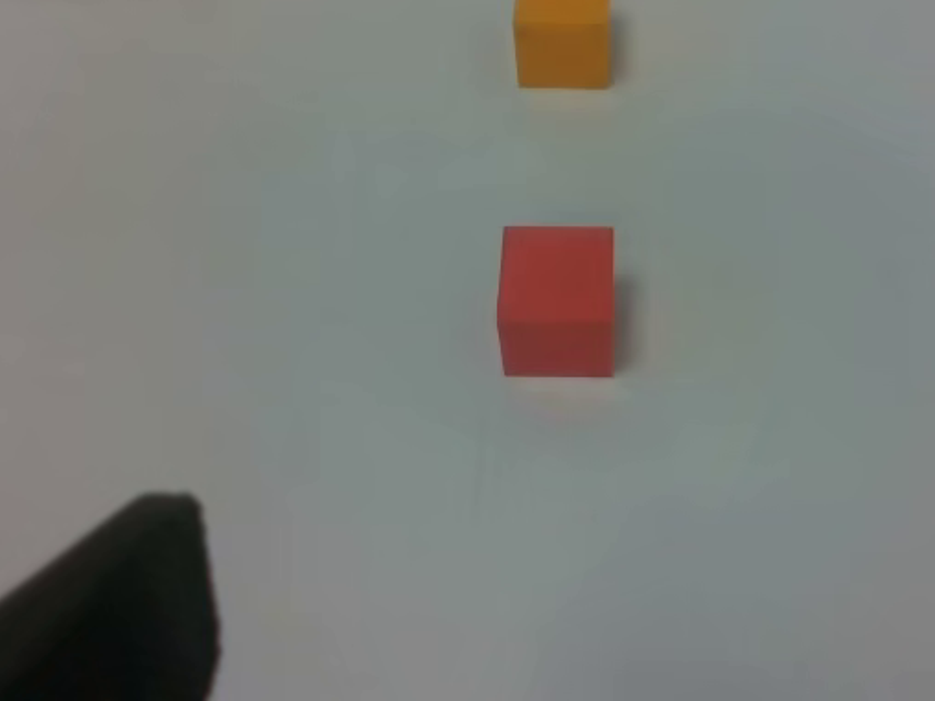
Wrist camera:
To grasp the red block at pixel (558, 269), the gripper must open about 0.040 m.
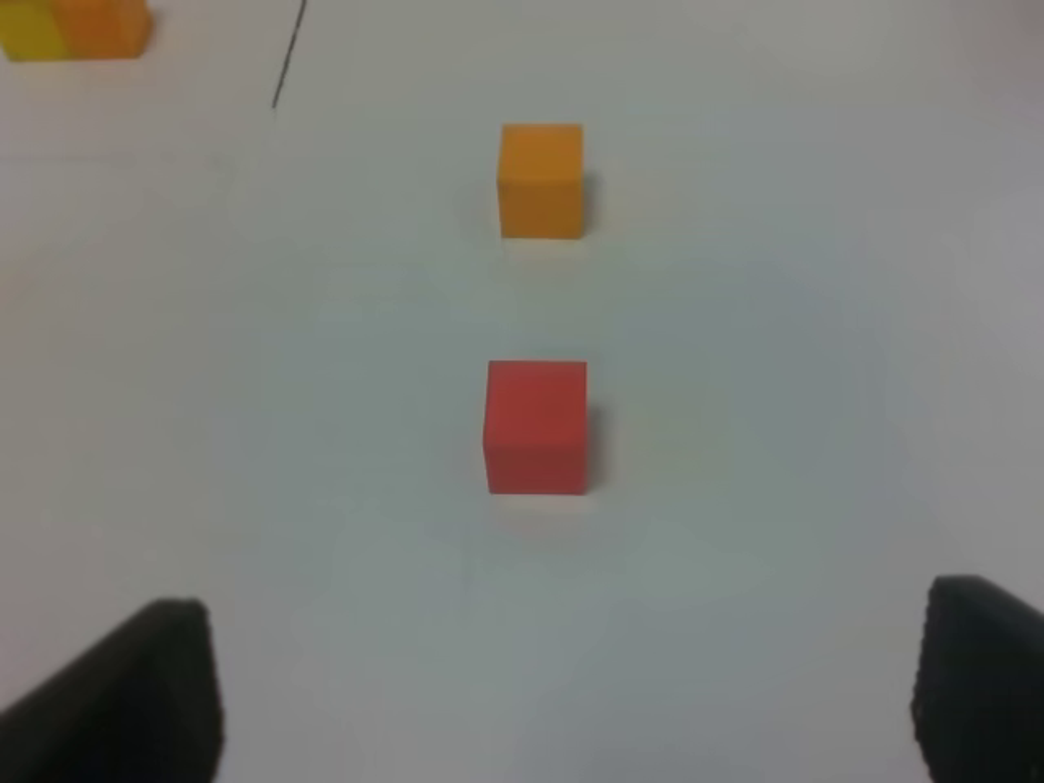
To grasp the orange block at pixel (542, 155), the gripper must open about 0.040 m.
